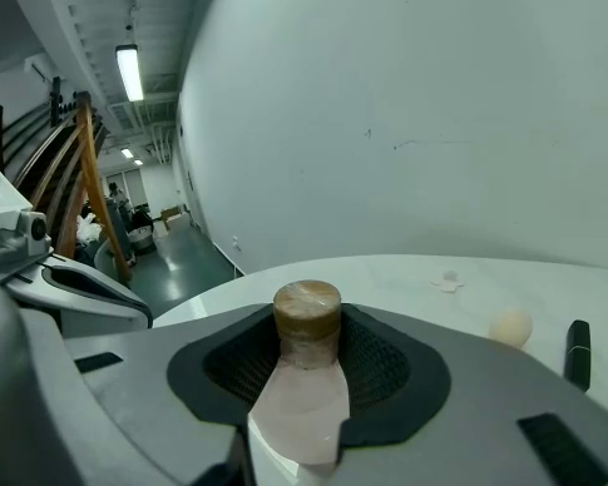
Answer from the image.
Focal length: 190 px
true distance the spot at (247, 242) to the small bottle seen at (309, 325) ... 127.7cm
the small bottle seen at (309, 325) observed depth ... 8.5cm
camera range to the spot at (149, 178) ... 405.9cm
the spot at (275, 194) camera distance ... 74.7cm
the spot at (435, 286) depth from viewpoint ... 22.6cm
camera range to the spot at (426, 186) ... 29.8cm
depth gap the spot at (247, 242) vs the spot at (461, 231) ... 102.1cm
